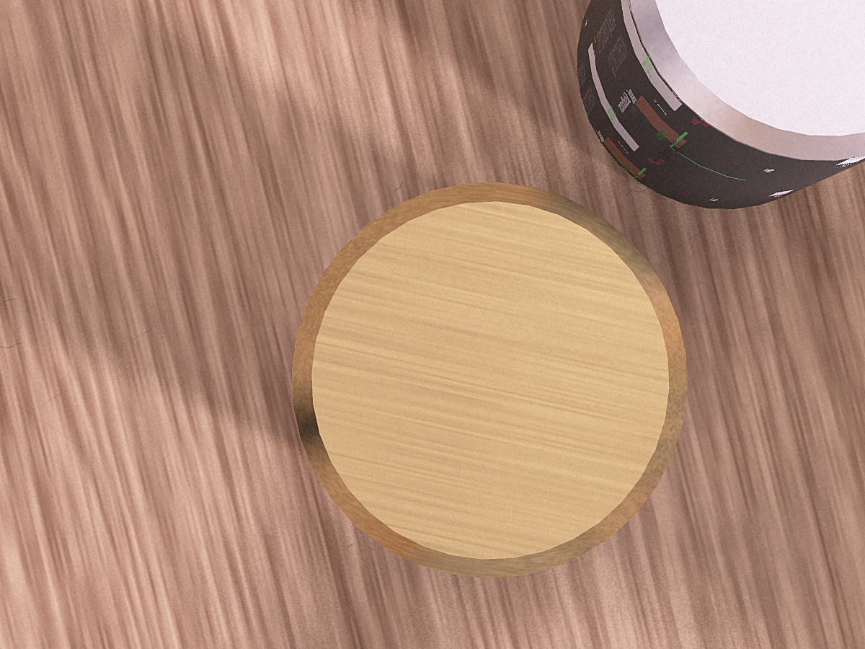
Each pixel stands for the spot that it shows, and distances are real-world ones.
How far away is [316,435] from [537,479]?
0.04m

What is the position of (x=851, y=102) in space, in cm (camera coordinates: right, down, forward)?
(7.7, -4.1, 29.3)

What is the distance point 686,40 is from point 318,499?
16.4 cm

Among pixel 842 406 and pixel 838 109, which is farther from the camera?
pixel 842 406

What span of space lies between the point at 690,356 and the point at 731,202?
43mm

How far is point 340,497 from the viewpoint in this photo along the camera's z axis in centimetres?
29.4

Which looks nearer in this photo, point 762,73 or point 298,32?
point 762,73

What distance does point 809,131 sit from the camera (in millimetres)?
293

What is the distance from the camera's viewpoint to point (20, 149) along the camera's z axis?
1.323 ft

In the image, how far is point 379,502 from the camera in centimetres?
29.2

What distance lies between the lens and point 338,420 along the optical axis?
0.29 m

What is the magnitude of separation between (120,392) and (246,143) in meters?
0.07

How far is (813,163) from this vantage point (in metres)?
0.30

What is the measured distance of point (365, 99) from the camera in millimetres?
403

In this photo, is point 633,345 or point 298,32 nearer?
point 633,345

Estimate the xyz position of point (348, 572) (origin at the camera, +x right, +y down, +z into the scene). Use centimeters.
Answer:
(-2.1, 6.3, 40.1)

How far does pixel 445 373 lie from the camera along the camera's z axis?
0.958 ft

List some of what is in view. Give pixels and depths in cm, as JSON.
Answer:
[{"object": "can", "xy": [489, 380], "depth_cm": 29.2}]
